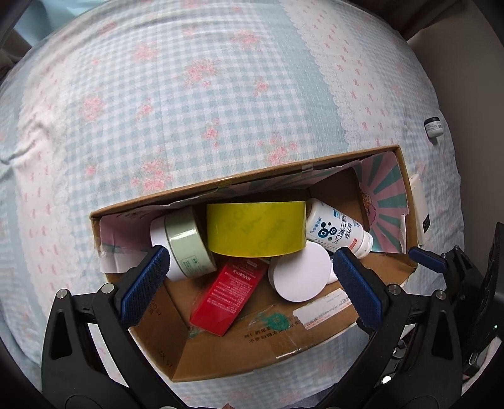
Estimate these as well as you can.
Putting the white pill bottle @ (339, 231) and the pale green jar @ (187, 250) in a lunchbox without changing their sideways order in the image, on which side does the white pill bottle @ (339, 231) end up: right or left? right
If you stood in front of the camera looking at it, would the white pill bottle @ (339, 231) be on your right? no
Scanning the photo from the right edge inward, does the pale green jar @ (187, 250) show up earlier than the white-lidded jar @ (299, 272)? no
